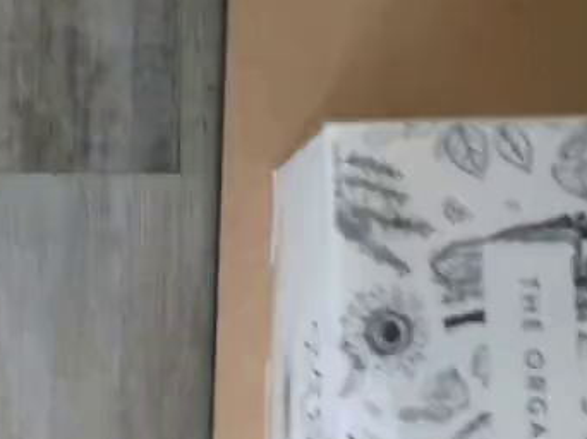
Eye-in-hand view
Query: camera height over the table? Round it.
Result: 14 inches
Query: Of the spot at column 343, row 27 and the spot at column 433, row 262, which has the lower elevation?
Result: the spot at column 343, row 27
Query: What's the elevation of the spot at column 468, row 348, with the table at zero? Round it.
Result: 7 inches
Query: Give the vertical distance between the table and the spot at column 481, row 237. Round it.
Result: 7 inches
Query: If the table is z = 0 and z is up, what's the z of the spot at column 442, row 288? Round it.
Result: 7 inches
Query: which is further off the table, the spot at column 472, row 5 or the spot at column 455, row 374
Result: the spot at column 455, row 374
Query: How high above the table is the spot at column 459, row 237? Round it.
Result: 7 inches
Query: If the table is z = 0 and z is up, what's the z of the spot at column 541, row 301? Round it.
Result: 7 inches
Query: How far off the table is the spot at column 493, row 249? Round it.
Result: 7 inches
